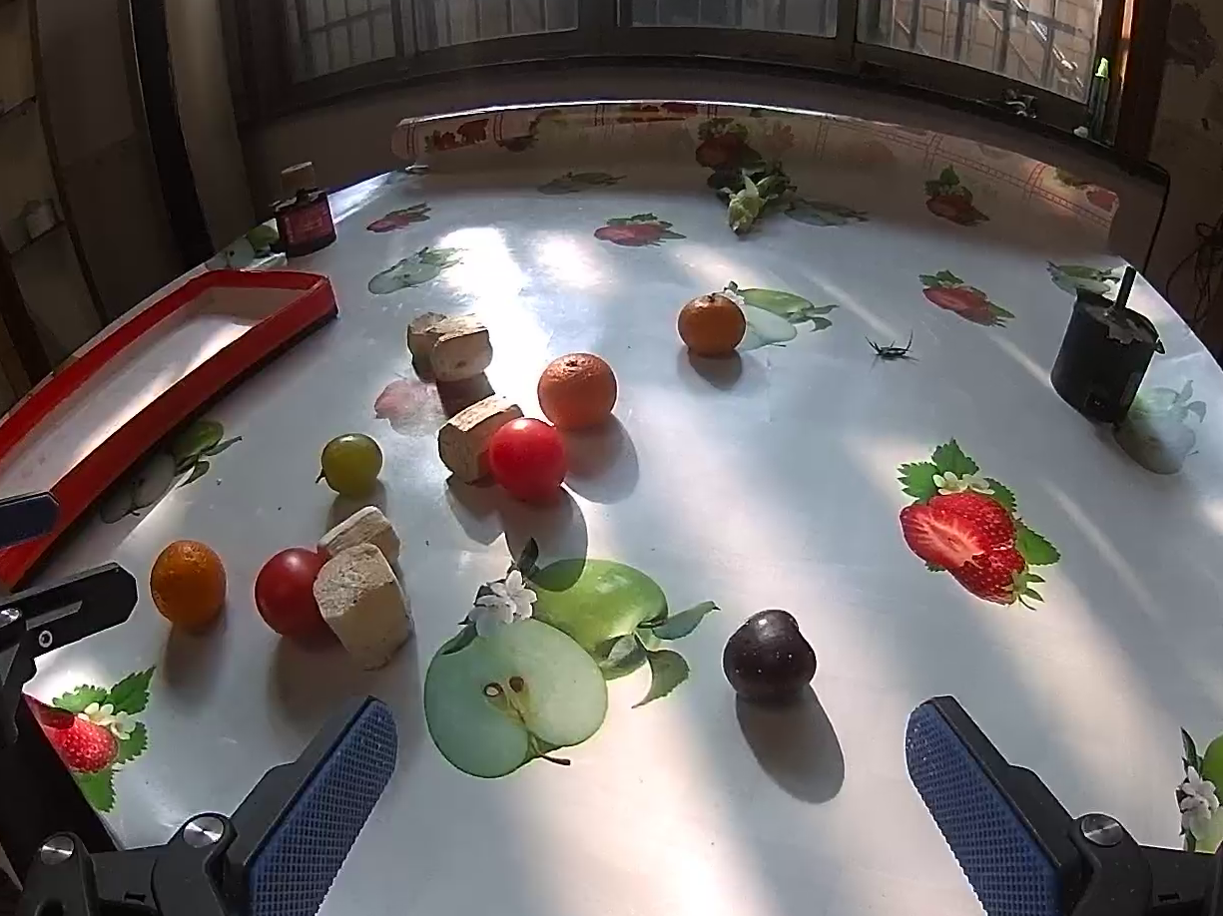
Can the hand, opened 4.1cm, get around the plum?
yep
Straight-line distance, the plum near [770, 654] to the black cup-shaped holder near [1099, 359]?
28.0cm
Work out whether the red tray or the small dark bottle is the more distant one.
the small dark bottle
